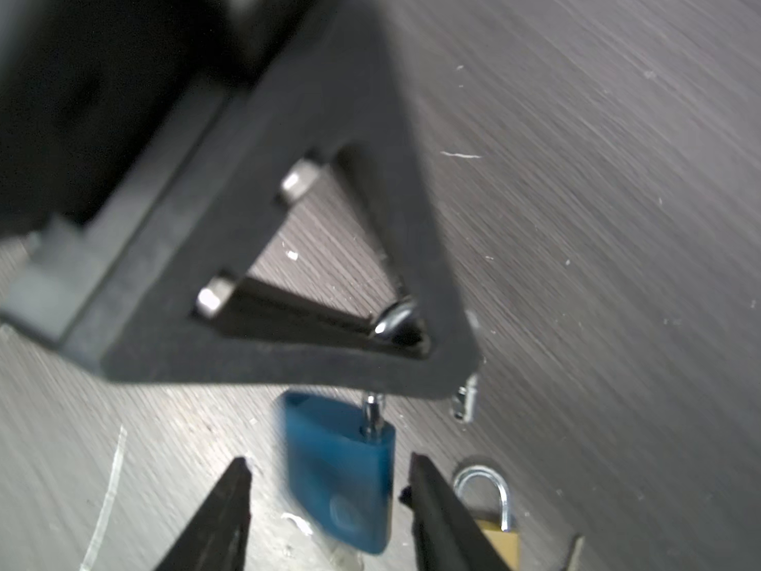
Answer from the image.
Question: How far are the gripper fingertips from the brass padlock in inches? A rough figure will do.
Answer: 5 inches

